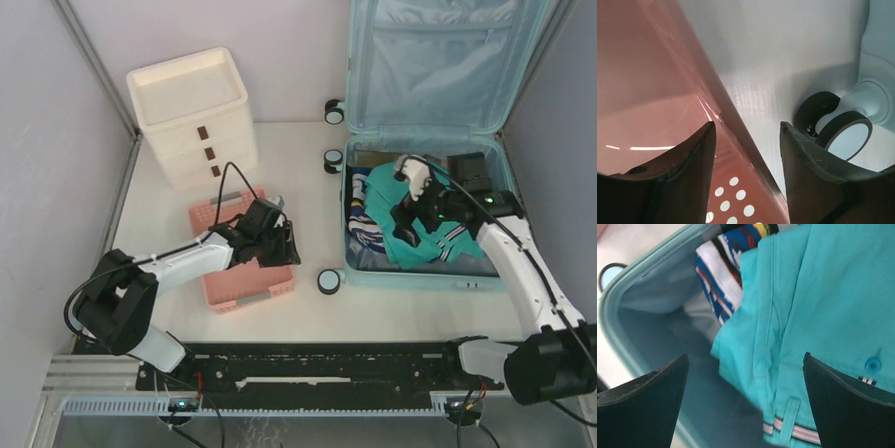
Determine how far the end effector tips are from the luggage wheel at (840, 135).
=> About 8.5 cm.
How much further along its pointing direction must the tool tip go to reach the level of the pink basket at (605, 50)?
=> About 3.0 cm.
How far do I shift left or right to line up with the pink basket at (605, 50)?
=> Left 8.8 cm.
